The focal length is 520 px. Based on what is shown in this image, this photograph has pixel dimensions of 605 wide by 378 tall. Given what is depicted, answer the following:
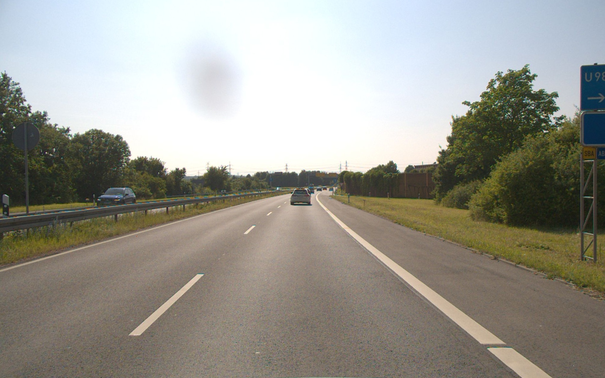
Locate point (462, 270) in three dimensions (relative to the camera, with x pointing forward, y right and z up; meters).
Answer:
(10.14, 3.13, -1.52)

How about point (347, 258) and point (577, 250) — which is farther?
point (577, 250)

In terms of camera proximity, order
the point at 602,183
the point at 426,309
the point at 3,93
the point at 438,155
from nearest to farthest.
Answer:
the point at 426,309 → the point at 602,183 → the point at 3,93 → the point at 438,155

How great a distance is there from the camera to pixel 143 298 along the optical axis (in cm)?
737

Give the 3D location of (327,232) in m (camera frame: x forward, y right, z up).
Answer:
(19.05, 0.90, -1.51)

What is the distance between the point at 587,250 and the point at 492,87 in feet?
72.3

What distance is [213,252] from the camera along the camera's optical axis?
42.1ft

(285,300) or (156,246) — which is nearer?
(285,300)

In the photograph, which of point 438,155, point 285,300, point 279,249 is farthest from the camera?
point 438,155

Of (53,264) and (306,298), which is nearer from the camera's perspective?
(306,298)

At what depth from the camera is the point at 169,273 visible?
9535mm

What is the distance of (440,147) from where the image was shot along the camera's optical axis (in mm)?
68601

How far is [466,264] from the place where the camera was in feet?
35.7

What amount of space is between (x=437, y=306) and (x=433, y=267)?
3.69 metres

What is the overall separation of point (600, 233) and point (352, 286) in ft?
49.3

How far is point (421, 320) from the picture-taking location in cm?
611

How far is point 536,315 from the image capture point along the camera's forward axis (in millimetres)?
6520

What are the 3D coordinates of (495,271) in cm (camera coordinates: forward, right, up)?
(997, 372, -152)

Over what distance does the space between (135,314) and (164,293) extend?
4.19ft

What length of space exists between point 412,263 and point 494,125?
24.0 metres

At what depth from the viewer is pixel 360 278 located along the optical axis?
30.0ft

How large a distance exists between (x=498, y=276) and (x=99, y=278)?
7.10 meters

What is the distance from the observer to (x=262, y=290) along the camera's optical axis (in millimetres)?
7917
